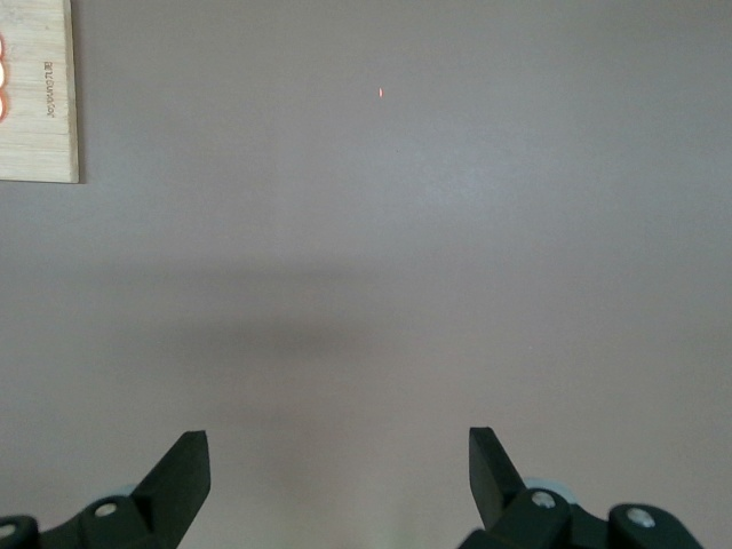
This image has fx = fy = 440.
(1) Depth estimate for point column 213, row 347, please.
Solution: around 64.0 cm
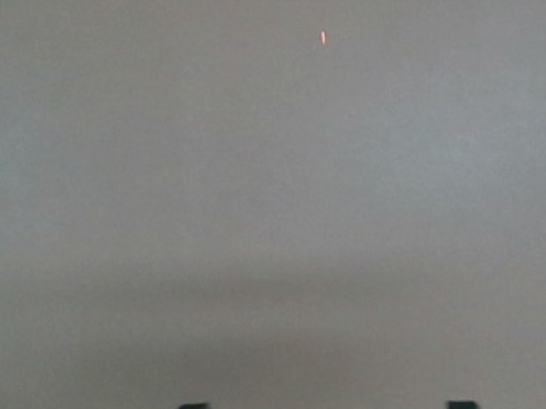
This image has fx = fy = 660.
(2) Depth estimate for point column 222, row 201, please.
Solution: around 64.7 cm
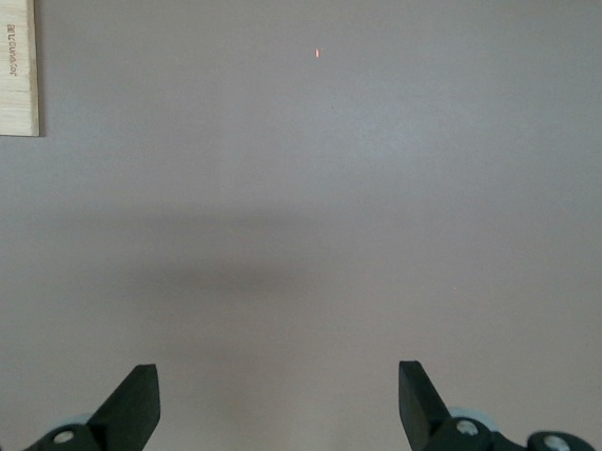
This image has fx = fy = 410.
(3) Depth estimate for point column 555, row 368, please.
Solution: around 64.5 cm
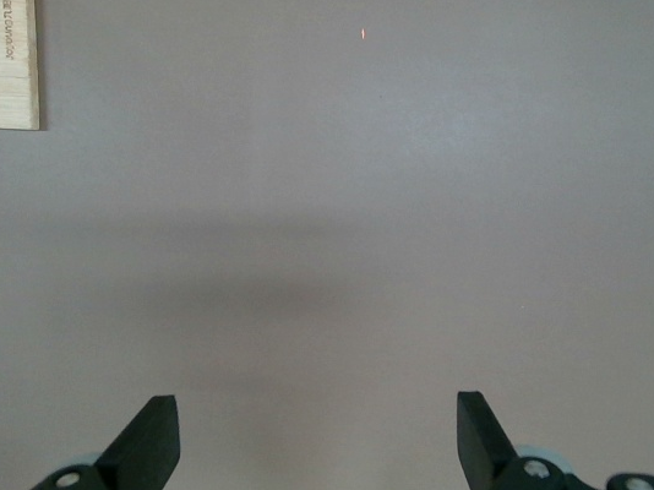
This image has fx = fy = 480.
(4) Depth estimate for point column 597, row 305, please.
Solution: around 61.9 cm
